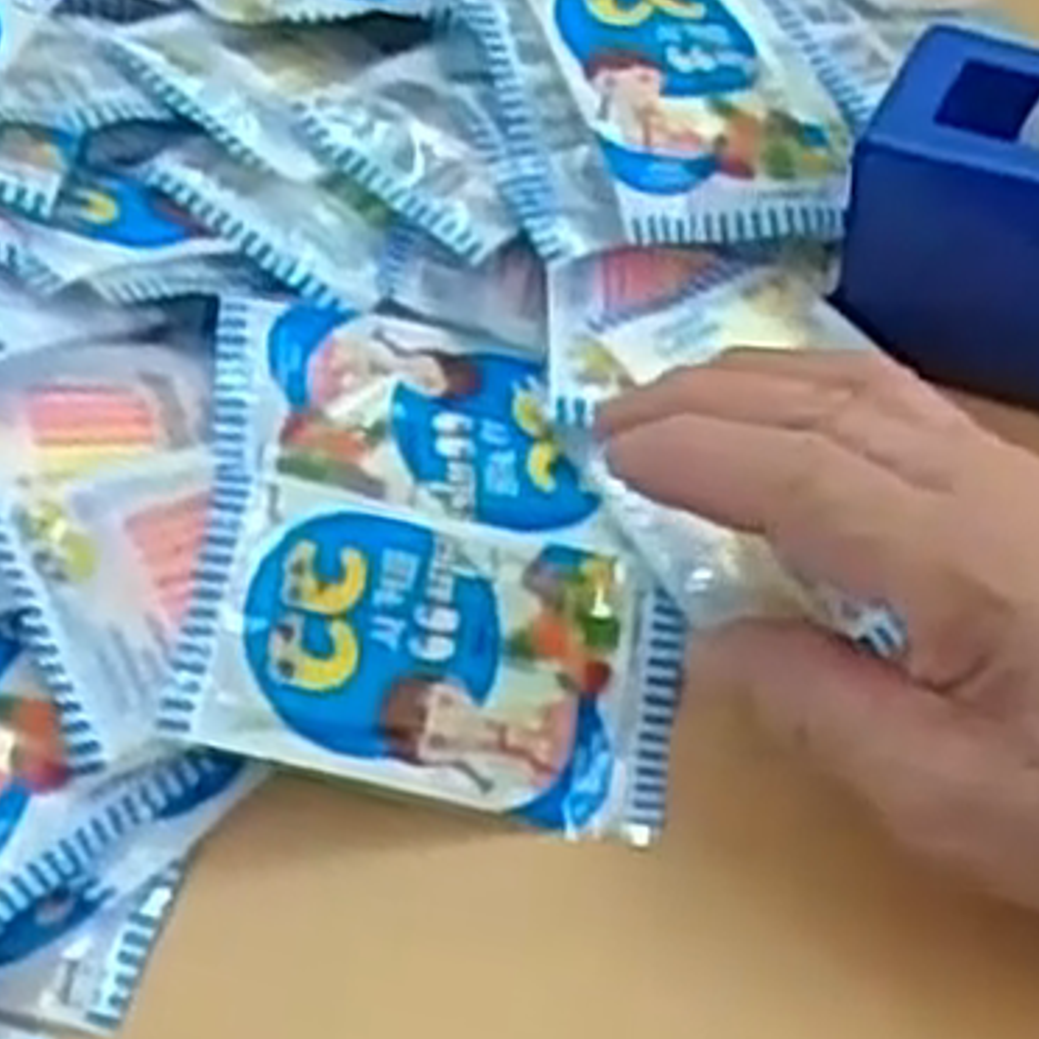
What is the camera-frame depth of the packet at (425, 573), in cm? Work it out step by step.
Edge pixels: (199, 563), (684, 631)
Physical size across the view: about 10.7 cm
Apparent size = sqrt((684 - 199)^2 + (631 - 563)^2) = 490 px
Focal length: about 2200 px
Distance = focal length * physical size / apparent size = 2200 * 10.7 / 490 = 48.0 cm
